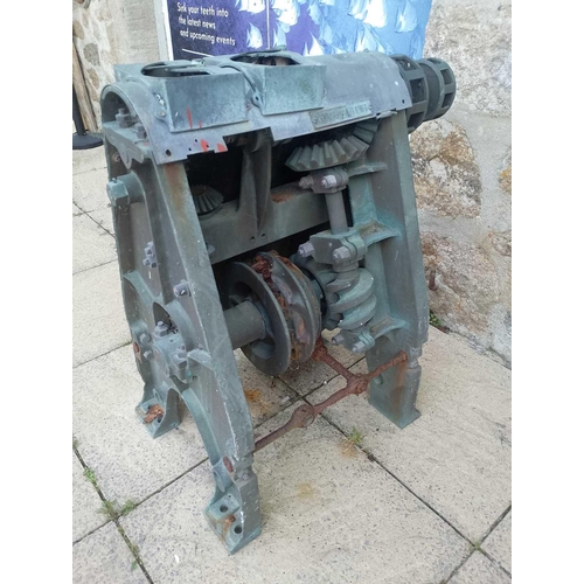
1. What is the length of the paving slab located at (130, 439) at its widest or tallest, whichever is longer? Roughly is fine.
It's 0.5 m long.
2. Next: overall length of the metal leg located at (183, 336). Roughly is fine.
Probably 0.8 m.
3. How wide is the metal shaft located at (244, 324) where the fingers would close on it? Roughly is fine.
It measures about 0.1 m.
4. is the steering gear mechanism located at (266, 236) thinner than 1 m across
yes
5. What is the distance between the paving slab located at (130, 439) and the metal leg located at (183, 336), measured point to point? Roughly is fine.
Around 0.5 m.
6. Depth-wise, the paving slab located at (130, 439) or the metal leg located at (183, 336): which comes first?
The metal leg is in front.
